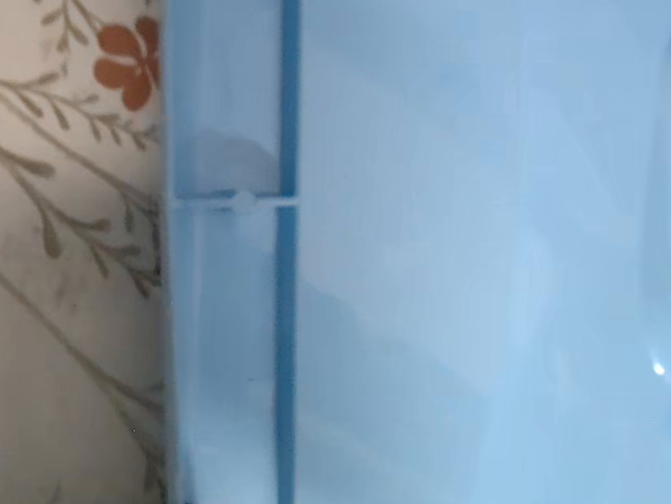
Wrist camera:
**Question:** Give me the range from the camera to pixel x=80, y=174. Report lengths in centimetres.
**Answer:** about 8.3 cm

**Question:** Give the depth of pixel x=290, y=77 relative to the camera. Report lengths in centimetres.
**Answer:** about 9.2 cm

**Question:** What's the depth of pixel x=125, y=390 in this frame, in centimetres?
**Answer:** about 9.1 cm

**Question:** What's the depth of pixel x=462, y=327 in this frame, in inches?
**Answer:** about 4.3 in

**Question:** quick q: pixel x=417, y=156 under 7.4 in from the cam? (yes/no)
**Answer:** yes

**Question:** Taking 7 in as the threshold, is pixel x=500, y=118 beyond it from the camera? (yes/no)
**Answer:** no

